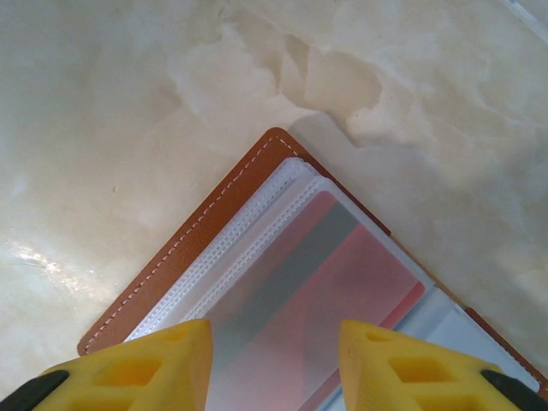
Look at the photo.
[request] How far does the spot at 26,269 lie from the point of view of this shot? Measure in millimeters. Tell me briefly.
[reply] Its depth is about 115 mm.
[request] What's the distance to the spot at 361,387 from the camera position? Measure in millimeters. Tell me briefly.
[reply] The depth is 73 mm.
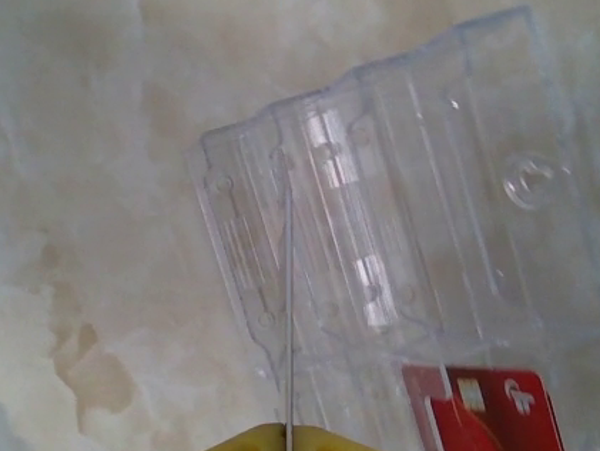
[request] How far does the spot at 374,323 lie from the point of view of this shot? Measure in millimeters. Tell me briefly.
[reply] Its depth is about 256 mm.
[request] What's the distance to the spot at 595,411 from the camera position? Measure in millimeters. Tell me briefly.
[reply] The depth is 281 mm.
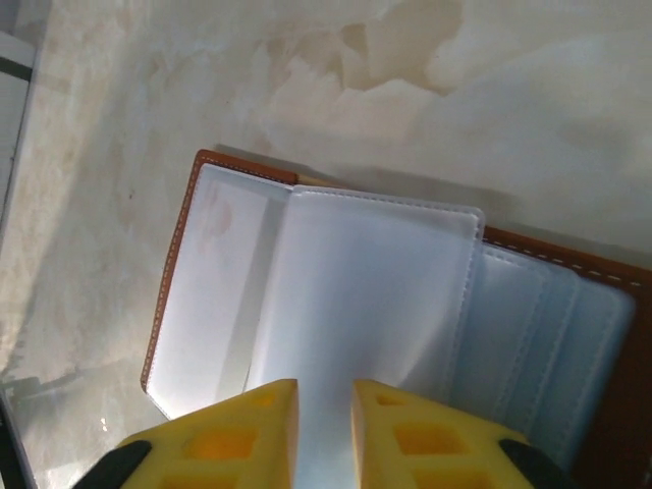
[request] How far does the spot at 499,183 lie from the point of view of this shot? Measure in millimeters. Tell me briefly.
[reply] Its depth is about 90 mm.
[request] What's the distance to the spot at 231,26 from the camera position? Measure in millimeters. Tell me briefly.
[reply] The depth is 164 mm.
